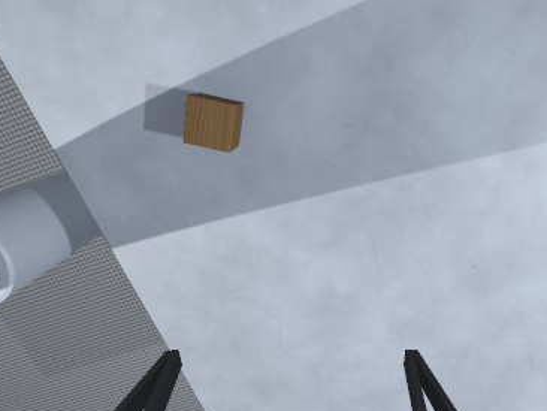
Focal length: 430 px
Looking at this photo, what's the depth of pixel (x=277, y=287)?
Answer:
around 40.2 cm
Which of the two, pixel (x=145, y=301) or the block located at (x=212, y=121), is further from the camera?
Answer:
pixel (x=145, y=301)
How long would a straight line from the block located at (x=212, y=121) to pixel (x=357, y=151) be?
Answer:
around 11.7 cm
